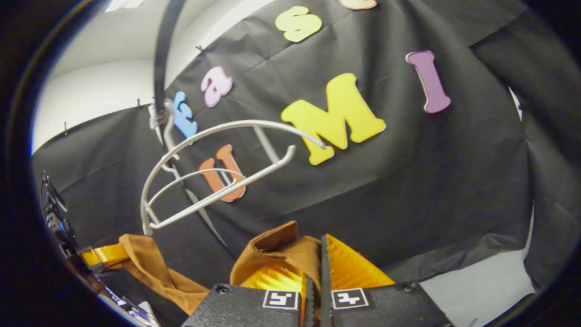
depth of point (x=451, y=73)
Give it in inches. Roughly 18.9 in
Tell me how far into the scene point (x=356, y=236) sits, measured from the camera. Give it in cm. Roughly 86.0 cm
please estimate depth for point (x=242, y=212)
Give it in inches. Roughly 38.7 in
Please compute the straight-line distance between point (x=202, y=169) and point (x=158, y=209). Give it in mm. Roughly 382 mm
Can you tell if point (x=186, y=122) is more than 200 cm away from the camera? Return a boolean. False
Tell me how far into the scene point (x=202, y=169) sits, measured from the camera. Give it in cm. Roughly 104.2 cm
